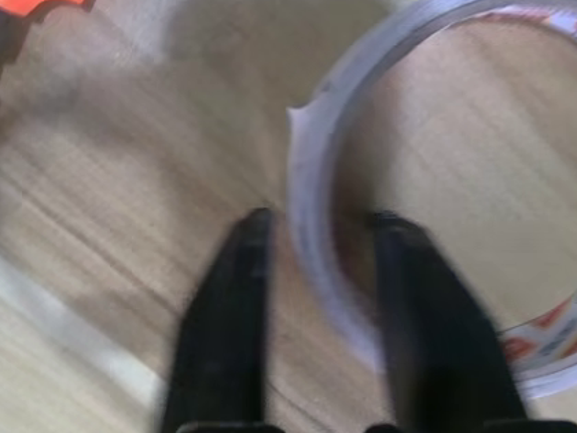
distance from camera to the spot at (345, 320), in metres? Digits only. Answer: 0.114
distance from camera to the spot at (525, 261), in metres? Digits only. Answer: 0.127
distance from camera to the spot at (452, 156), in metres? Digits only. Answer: 0.119
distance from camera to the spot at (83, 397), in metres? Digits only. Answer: 0.128
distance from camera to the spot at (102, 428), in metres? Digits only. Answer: 0.130
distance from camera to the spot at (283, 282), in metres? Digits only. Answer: 0.127
